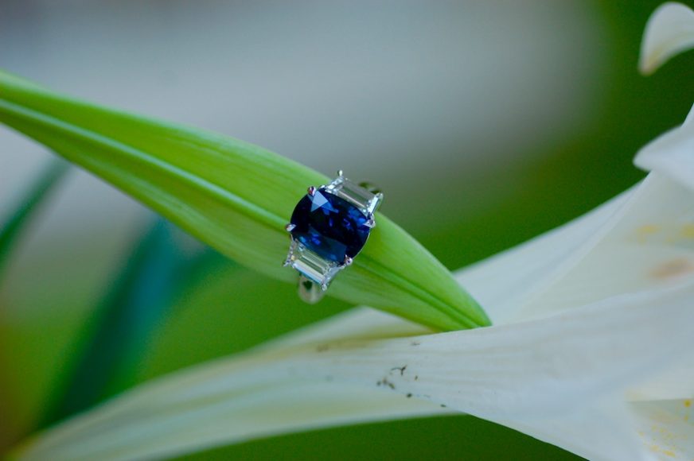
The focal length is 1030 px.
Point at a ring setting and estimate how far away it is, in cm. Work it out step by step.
Pixel: (329, 231)
Edge pixels: (298, 293), (354, 184)
Size in pixels = sqrt((354 - 298)^2 + (293 - 184)^2) = 123 px
True size ≈ 1.4 cm
Distance = focal length * true size / size in pixels = 1030 * 1.4 / 123 = 11.7 cm
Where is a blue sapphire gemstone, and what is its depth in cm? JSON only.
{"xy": [329, 226], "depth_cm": 12.2}
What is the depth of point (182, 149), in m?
0.117
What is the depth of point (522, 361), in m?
0.108
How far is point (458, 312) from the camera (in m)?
0.118
